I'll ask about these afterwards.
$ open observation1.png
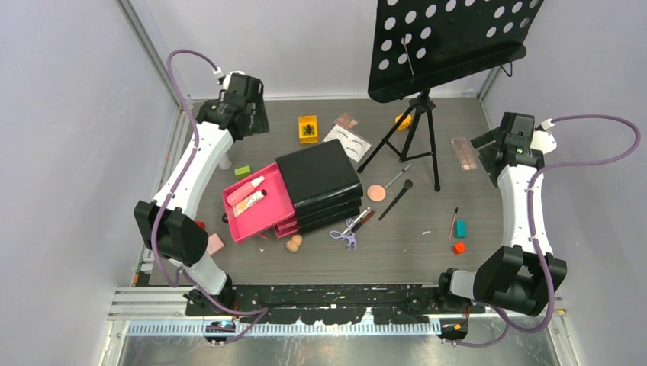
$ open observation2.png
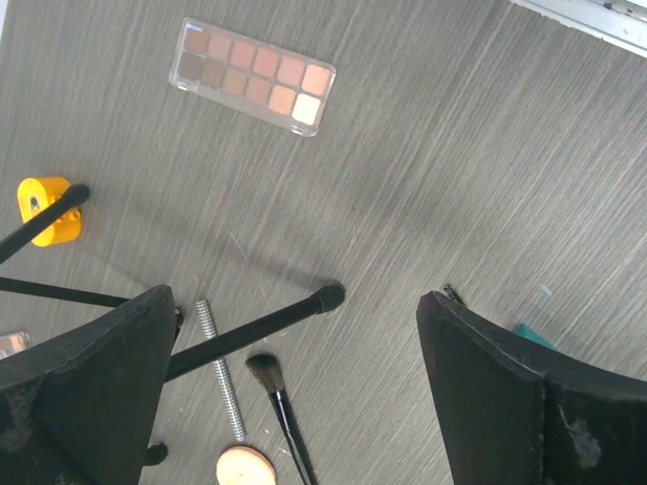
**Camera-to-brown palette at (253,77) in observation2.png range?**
341mm.

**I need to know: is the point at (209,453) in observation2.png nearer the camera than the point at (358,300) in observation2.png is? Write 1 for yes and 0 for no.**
0

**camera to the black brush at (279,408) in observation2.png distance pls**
379mm.

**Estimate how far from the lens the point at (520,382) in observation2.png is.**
82mm.

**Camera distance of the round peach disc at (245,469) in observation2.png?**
397mm.

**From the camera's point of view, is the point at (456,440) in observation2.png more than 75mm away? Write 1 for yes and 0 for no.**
1

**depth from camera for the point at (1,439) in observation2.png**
62mm.

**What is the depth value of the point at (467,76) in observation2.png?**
295mm.

